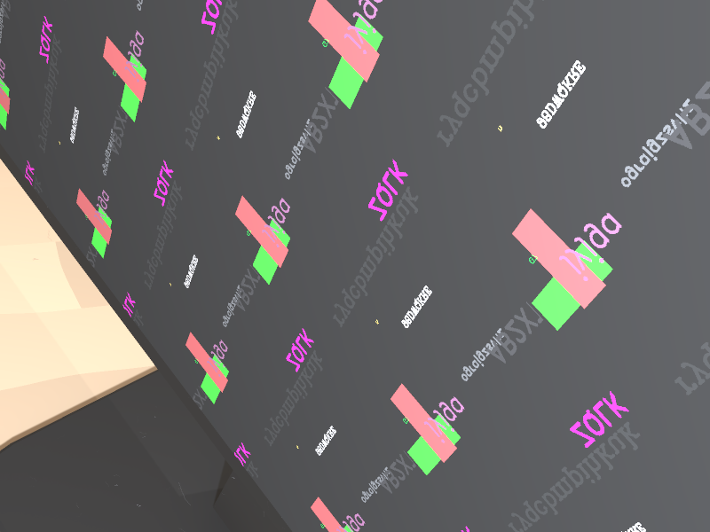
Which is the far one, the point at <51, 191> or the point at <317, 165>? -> The point at <51, 191>.
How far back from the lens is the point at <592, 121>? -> Approximately 218mm.
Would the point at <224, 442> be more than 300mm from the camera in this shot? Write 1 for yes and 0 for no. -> 1
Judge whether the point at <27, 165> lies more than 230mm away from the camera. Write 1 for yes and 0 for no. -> 1
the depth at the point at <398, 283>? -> Approximately 289mm.
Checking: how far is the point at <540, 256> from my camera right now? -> Approximately 244mm.
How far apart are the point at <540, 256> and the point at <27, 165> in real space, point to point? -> Approximately 304mm.
